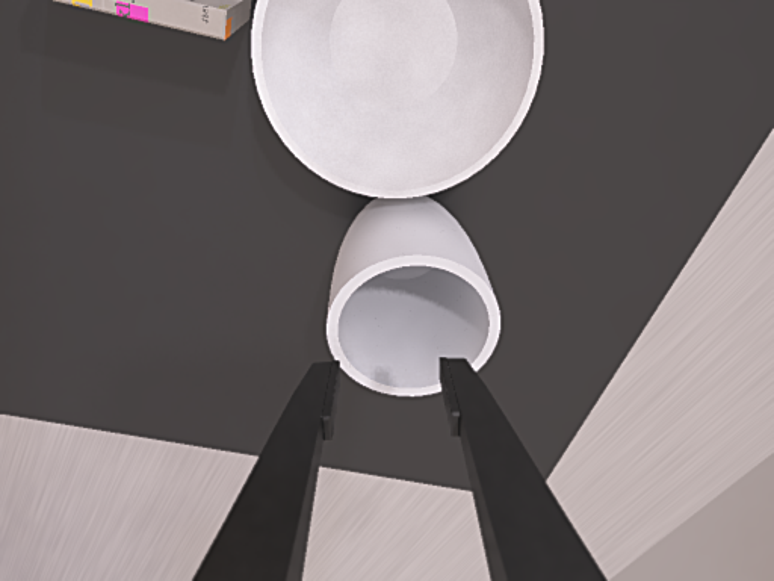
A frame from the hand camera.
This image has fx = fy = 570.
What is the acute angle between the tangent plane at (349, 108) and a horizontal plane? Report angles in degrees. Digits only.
51
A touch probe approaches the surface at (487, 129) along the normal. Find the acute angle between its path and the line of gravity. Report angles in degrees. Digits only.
68
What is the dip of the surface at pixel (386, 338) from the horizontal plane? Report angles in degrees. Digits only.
87
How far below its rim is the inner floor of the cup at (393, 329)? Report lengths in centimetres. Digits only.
7.4
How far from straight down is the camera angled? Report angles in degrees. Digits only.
33
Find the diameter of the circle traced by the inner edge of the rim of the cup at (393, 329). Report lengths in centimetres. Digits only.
5.8
